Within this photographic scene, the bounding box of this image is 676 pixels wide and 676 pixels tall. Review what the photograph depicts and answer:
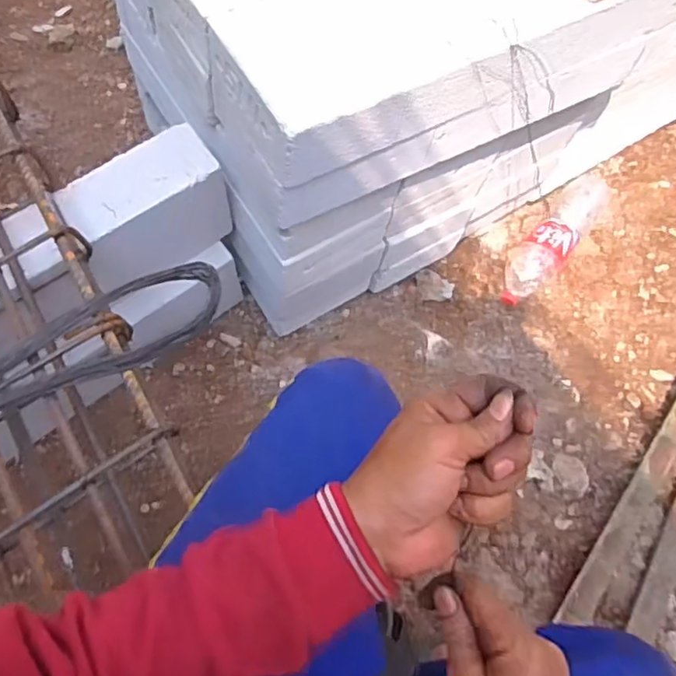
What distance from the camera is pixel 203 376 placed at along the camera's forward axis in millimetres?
1128

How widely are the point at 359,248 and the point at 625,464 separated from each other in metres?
0.595

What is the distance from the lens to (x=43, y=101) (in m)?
1.291

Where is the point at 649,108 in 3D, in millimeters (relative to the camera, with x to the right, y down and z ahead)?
(624, -472, 1243)

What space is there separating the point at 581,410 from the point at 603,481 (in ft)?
0.391

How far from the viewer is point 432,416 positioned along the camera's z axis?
394 mm

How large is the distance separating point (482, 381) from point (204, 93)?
57.2cm

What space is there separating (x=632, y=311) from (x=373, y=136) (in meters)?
0.794

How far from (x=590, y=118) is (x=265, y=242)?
62.7 cm

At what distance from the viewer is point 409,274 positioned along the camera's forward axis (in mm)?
1234

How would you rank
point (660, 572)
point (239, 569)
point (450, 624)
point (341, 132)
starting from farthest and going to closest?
point (660, 572) → point (341, 132) → point (450, 624) → point (239, 569)

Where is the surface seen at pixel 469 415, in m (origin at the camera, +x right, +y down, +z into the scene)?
(0.078, 0.042, 0.402)

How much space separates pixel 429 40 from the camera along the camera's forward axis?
66.2 centimetres

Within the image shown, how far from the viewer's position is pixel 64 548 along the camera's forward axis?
0.674 metres

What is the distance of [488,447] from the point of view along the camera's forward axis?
38.5 cm

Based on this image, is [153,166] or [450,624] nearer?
[450,624]

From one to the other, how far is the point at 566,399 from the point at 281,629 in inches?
37.04

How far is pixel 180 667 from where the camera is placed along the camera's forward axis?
361mm

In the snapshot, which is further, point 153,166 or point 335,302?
point 335,302

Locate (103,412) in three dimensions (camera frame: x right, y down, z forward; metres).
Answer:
(-0.419, 0.124, 1.094)

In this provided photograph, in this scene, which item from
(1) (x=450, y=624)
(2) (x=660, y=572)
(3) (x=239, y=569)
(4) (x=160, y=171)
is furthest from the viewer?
(2) (x=660, y=572)

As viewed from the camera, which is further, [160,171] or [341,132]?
[160,171]

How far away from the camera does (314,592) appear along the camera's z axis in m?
0.370
